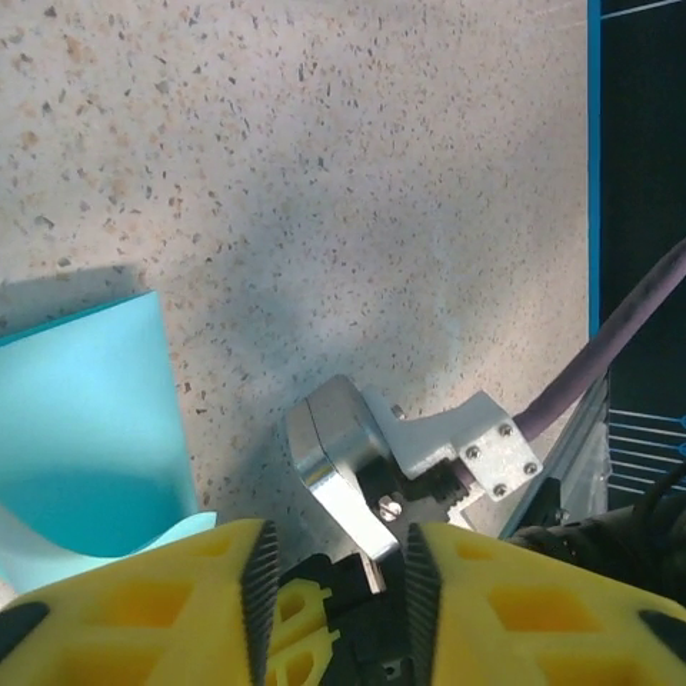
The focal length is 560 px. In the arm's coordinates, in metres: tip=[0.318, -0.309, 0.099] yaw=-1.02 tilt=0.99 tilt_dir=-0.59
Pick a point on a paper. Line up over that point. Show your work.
Paper: at (35, 443)
Spot straight below the gripper: (71, 448)
Error right in the picture ≈ -0.010 m
Error up in the picture ≈ 0.004 m
Picture right, in the arm's axes = (cos(yaw), sin(yaw)) = (cos(-1.02), sin(-1.02)) = (0.523, -0.852)
Picture up, in the arm's axes = (-sin(yaw), cos(yaw)) = (0.852, 0.523)
Move = error right * picture right + error up * picture up = -0.010 * (0.523, -0.852) + 0.004 * (0.852, 0.523) = (-0.002, 0.011) m
New position = tip + move = (0.318, -0.309) + (-0.002, 0.011) = (0.316, -0.298) m
Length of the move = sqrt((-0.002)^2 + 0.011^2) = 0.011 m
Lined up to begin with (within 0.02 m)? 0.011 < 0.02, so yes
